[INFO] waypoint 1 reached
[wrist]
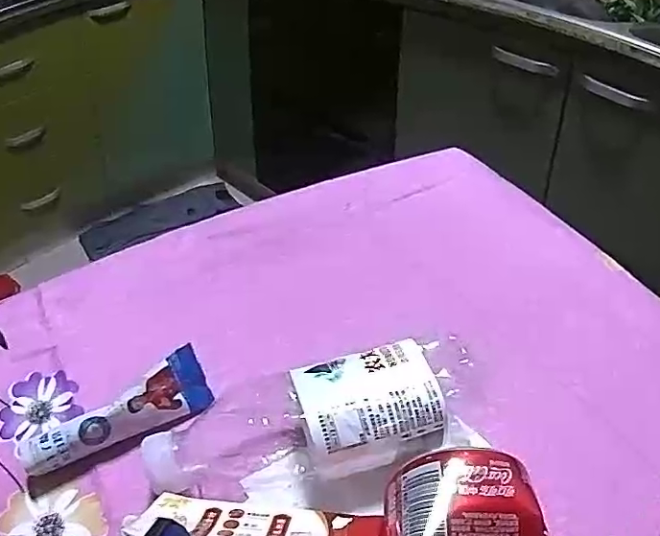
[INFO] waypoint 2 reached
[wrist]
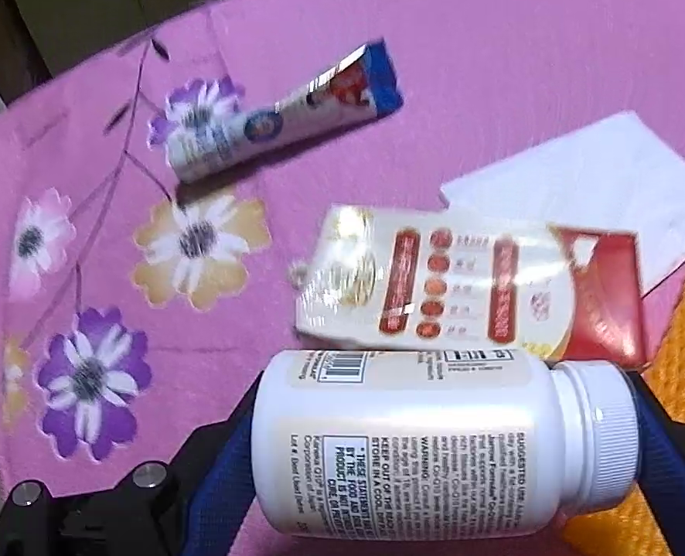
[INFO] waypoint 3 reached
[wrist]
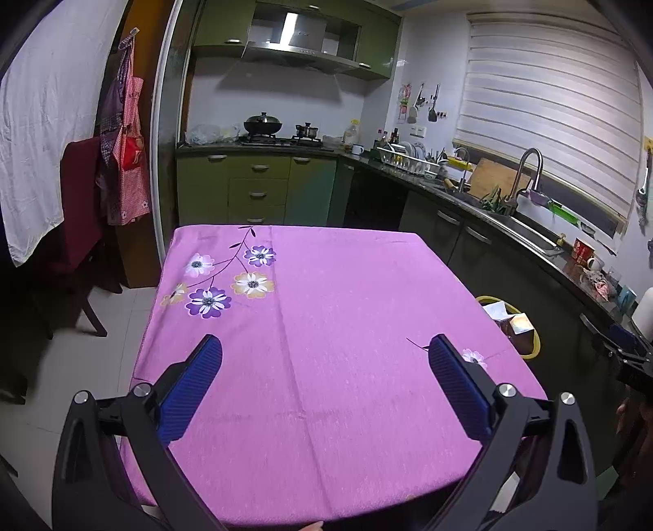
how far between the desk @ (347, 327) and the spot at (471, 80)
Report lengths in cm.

Approx. 198.6 centimetres

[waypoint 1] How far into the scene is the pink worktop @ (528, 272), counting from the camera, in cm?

Approx. 44.7 centimetres

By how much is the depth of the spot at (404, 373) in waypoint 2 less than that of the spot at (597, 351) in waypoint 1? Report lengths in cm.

27.7 centimetres

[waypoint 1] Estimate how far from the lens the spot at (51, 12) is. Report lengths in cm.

Approx. 144.6 centimetres

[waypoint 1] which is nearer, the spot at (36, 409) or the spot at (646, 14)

The spot at (36, 409)

